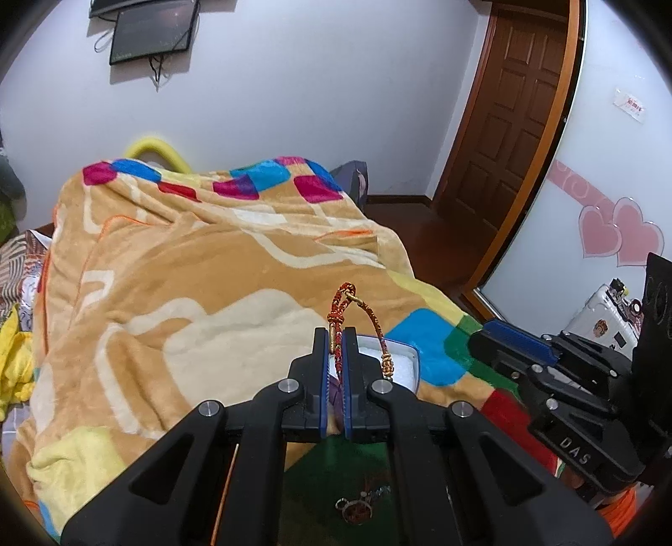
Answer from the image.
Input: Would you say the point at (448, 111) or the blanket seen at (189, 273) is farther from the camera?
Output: point at (448, 111)
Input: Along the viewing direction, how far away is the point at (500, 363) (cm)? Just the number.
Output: 11.4
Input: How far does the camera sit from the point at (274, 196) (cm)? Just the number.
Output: 62.7
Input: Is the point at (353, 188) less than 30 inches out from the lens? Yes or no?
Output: No.
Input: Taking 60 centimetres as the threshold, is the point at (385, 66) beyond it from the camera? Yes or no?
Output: Yes.
